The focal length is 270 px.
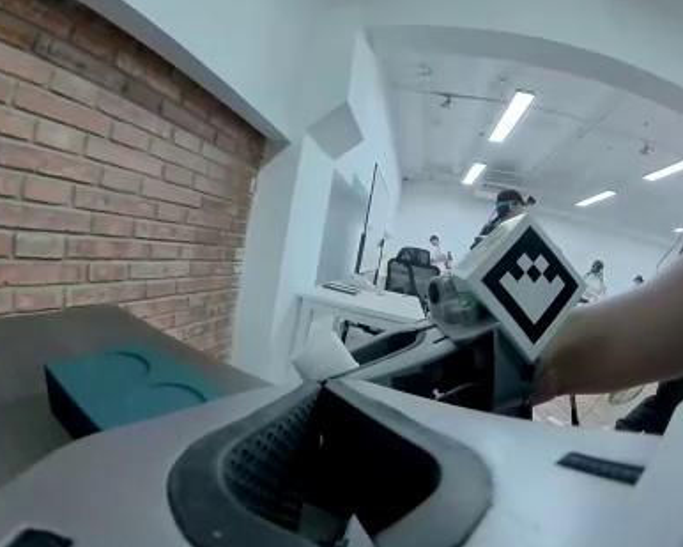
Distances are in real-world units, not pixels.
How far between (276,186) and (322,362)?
3.364 ft

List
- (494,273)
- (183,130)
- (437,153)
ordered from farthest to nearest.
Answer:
(437,153) > (183,130) > (494,273)

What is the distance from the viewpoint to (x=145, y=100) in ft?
1.681

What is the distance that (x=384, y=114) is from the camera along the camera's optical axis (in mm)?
2775

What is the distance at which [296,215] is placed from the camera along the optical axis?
1125mm

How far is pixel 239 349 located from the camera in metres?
1.148

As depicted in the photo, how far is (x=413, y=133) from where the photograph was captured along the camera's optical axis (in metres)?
3.834

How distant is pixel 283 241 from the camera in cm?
108.0

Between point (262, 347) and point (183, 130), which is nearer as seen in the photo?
point (183, 130)

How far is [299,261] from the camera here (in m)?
1.242

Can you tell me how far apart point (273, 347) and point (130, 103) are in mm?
1044

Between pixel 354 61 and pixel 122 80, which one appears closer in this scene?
pixel 122 80

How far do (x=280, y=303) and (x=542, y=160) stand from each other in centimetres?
499.8

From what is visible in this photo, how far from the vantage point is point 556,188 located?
168.40 inches

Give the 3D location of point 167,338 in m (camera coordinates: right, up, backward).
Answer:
(-0.369, -0.147, -0.501)

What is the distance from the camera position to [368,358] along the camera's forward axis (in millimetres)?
229

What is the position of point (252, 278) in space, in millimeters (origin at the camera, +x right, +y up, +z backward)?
(-388, -26, -1122)

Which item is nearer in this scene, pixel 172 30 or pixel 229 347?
pixel 172 30

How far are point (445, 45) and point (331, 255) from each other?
5.023ft

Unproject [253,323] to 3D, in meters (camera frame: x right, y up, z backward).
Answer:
(-0.382, -0.223, -1.132)

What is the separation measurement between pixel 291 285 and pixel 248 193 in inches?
17.84

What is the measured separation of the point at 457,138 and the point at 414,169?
1.147 m

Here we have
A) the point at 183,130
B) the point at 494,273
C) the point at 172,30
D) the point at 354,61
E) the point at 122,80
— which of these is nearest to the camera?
the point at 494,273
